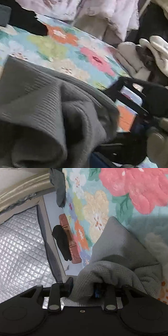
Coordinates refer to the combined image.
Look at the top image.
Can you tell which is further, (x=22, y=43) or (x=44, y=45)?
(x=44, y=45)

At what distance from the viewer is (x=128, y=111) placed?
59.4 centimetres

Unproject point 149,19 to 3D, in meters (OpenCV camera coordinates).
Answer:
(0.501, -0.477, 1.469)

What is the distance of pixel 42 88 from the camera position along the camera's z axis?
146 mm

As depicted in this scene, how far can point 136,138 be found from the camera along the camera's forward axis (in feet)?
0.851

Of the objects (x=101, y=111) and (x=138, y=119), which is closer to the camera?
(x=101, y=111)

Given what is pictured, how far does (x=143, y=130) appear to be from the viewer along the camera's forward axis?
0.836 ft

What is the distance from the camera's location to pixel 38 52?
590 millimetres

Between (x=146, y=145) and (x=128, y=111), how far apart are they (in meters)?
0.347

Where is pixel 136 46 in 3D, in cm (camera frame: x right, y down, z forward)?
(25.5, -17.8, 98.4)

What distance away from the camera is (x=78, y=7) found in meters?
1.082

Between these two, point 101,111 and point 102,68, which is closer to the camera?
point 101,111

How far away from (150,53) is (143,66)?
0.263ft

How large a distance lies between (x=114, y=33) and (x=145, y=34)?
0.331m

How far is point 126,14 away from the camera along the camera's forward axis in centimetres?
127.0

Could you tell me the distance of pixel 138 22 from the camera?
1396 mm

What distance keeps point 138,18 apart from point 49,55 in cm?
99.2
